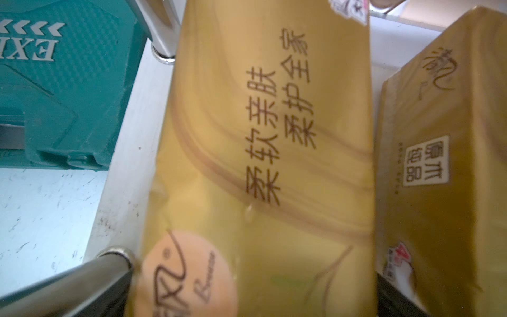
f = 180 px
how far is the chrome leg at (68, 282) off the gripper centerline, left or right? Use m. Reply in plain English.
For the fingers to line up with the chrome leg at (68, 282), the hand should shift 0.081 meters to the left.
